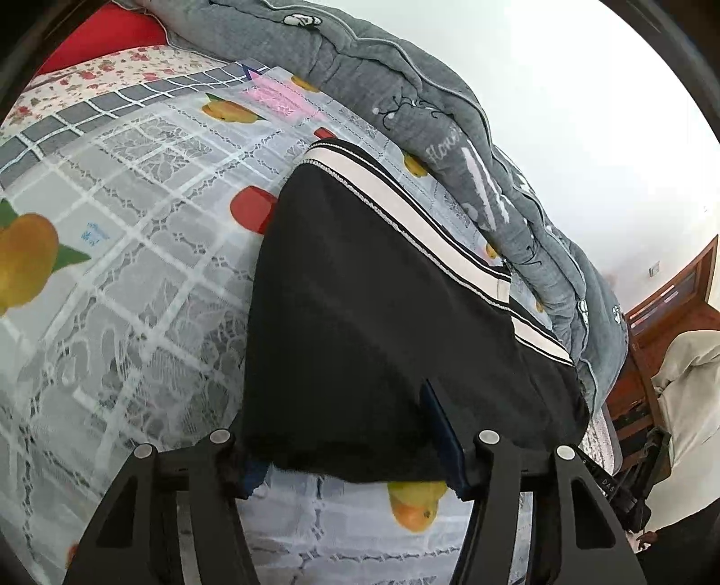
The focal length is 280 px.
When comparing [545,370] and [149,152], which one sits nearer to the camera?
[149,152]

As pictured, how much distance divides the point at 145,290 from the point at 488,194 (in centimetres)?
53.0

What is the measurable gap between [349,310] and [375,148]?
0.367 m

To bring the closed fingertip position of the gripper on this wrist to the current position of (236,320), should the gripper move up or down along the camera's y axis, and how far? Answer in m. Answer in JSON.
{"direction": "up", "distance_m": 0.031}

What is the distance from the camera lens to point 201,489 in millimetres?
51

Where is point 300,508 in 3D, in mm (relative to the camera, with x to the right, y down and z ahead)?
(-22, 79, 89)

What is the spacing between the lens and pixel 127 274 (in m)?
0.088

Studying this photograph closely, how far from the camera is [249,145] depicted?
0.192 meters

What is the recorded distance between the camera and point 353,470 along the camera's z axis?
104 millimetres

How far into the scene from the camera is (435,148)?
16.26 inches

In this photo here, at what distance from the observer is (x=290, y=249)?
126 millimetres

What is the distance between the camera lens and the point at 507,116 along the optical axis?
1.861 ft

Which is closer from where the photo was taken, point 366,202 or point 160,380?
point 160,380

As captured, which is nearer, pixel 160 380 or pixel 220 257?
pixel 160 380

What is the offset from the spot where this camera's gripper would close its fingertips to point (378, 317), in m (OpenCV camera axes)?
(0.012, -0.032, 0.013)

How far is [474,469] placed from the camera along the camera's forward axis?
0.215 feet

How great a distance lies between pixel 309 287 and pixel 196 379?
61mm

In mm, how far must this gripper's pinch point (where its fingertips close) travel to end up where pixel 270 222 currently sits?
96

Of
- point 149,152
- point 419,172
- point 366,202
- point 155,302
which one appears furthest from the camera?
point 419,172

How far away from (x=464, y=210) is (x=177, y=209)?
1.649 ft

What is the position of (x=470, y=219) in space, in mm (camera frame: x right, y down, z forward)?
(227, -184, 497)

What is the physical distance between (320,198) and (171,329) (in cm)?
11.9

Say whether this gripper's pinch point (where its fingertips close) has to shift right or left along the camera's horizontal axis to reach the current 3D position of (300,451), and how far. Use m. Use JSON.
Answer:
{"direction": "left", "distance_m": 0.019}

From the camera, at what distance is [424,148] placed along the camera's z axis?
16.50 inches

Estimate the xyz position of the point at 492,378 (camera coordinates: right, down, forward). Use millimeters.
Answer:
(110, 54, 202)

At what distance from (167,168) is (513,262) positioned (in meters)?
0.639

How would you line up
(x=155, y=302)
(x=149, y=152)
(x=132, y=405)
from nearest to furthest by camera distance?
(x=132, y=405)
(x=155, y=302)
(x=149, y=152)
